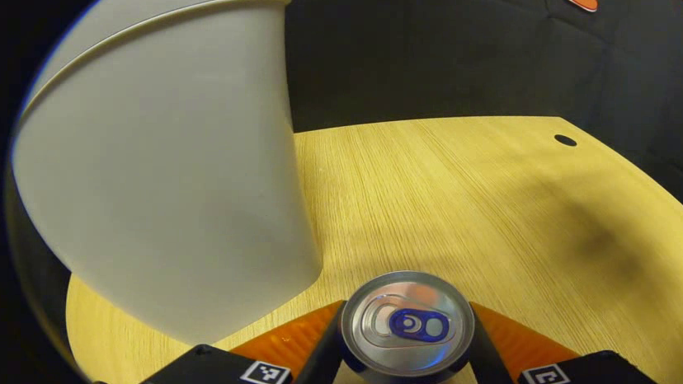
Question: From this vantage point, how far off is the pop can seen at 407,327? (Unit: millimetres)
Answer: In this image, the depth of the pop can seen at 407,327 is roughly 106 mm.

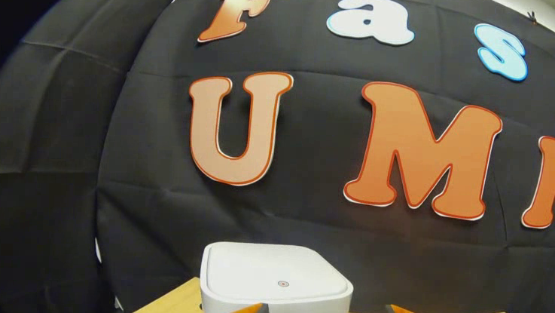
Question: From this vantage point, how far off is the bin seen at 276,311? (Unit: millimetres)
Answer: In this image, the depth of the bin seen at 276,311 is roughly 258 mm.

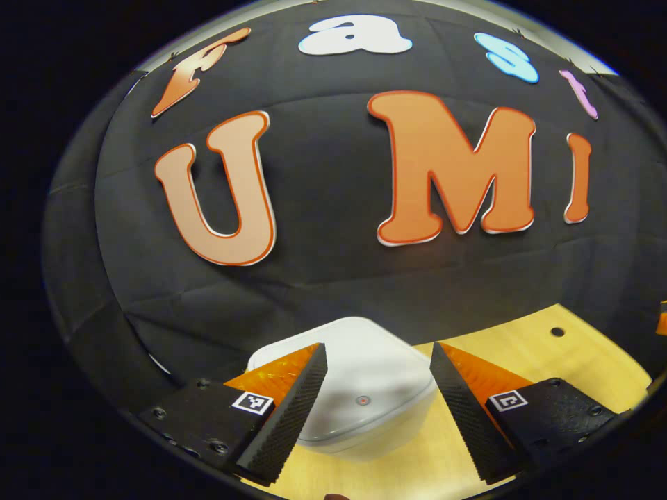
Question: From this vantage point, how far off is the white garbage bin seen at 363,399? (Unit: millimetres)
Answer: In this image, the depth of the white garbage bin seen at 363,399 is roughly 205 mm.

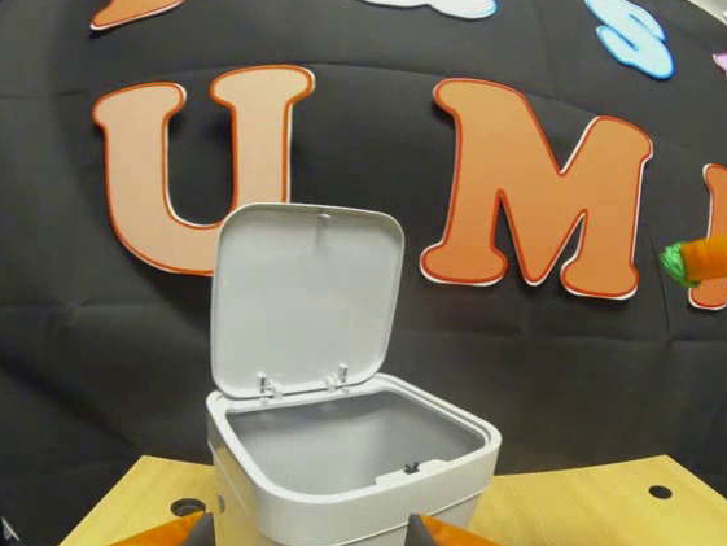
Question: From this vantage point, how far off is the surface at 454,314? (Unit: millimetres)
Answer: In this image, the depth of the surface at 454,314 is roughly 613 mm.

